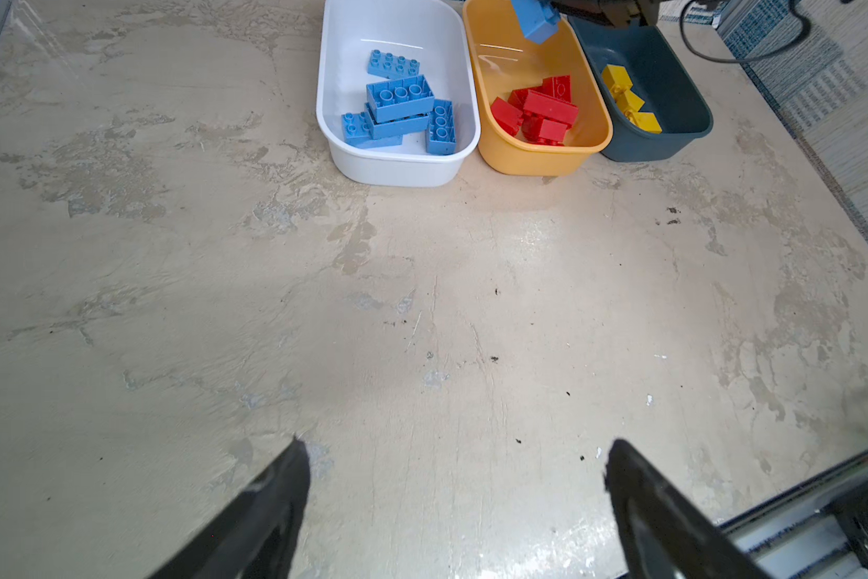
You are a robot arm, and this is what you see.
is the gripper right of the blue brick at pixel (399,97)
=> yes
How far to go forward till I'm level with the blue brick at pixel (399,97)? (Unit: cm) Number only.
=> 33
gripper cam: up or down to line up with the blue brick at pixel (399,97)?
=> up
